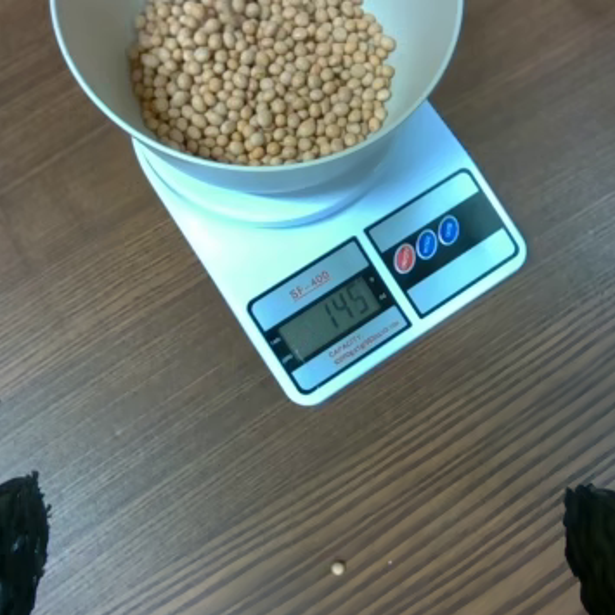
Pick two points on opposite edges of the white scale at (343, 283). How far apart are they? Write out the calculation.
Actual size ≈ 15.0 cm
Edges: (215, 281), (450, 130)
Apparent size = sqrt((450 - 215)^2 + (281 - 130)^2) = 279 px
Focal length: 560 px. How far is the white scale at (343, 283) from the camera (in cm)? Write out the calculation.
Distance = focal length * actual size / apparent size = 560 * 15.0 / 279 = 30.1 cm
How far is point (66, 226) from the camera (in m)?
0.310
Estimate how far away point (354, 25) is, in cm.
27.8
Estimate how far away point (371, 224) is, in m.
0.294
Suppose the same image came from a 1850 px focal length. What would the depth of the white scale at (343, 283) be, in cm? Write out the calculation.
Distance = focal length * actual size / apparent size = 1850 * 15.0 / 279 = 99.5 cm
